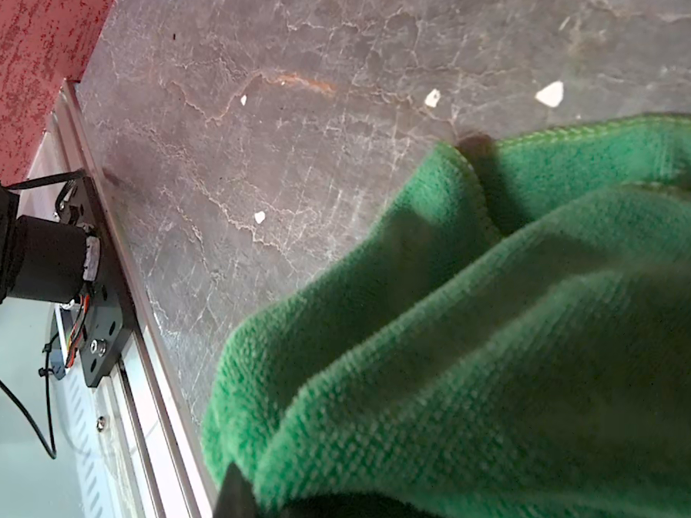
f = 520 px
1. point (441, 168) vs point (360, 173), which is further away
point (360, 173)
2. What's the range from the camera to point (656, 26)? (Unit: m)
around 0.171 m
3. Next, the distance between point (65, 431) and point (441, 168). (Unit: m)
around 0.382 m
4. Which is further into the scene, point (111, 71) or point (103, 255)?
point (111, 71)
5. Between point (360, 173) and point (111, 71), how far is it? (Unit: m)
around 0.382 m
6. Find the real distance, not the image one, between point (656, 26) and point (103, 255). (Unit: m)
around 0.385 m
